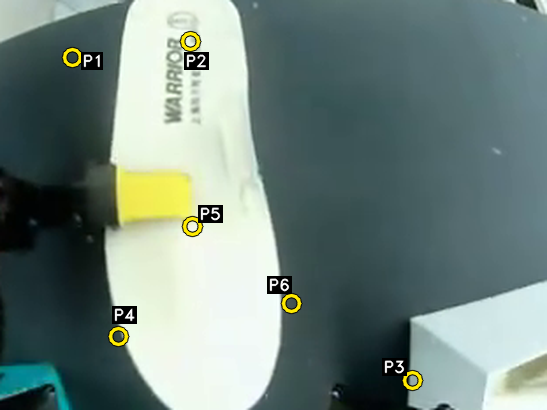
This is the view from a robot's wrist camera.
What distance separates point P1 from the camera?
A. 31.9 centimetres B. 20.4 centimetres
A
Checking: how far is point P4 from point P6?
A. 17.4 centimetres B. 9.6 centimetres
A
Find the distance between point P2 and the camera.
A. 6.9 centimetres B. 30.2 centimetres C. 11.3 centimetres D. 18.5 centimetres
D
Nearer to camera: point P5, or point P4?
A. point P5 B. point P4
A
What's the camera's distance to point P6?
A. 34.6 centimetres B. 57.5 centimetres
A
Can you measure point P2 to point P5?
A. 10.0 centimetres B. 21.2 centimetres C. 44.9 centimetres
A
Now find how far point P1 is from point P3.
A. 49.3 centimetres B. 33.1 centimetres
A
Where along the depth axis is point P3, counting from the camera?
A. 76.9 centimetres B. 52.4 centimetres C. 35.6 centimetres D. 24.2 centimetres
C
